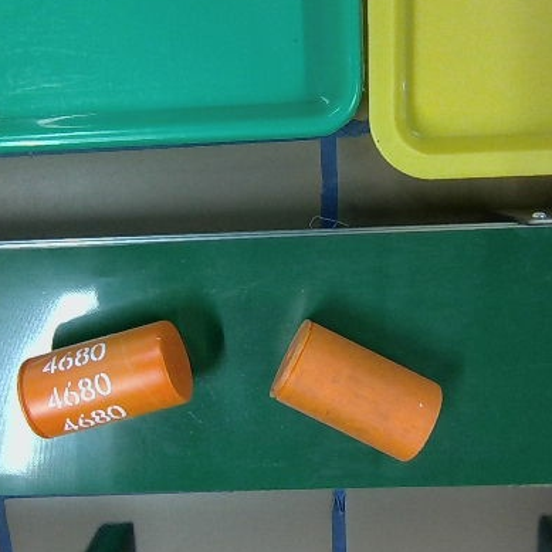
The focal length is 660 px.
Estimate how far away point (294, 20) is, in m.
0.390
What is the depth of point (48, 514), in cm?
47.6
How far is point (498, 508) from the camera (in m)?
0.462
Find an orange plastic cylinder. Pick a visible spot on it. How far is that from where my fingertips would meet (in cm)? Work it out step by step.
Where the fingertips would meet: pixel (332, 534), depth ≈ 16.0 cm
Orange plastic cylinder: pixel (339, 382), depth ≈ 33.7 cm
Ahead = object depth - fingertip depth = 33.7 - 16.0 = 17.7 cm
Right of the fingertips ≈ 1.7 cm
Down from the fingertips ≈ -1.4 cm
Total distance = √(ahead² + right² + down²) = √(17.7² + 1.7² + (-1.4)²) = 17.8 cm
